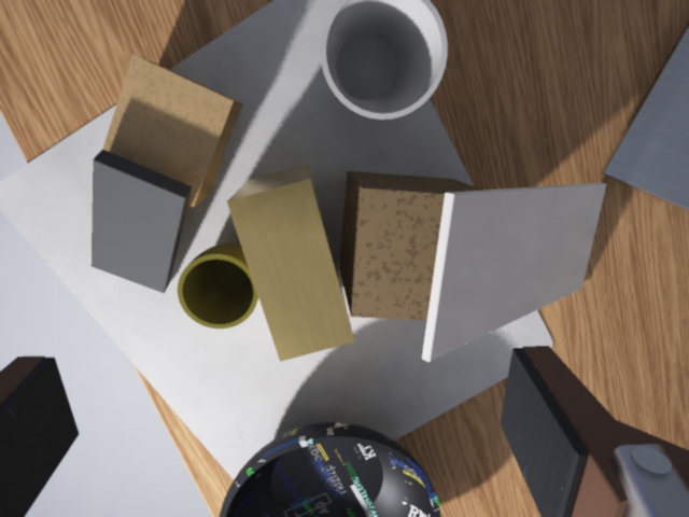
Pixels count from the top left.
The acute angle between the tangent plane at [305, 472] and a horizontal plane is 0 deg.
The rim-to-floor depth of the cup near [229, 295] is 53 millimeters.
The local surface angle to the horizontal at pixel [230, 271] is 0 deg.
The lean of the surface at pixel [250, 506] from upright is 40 deg.
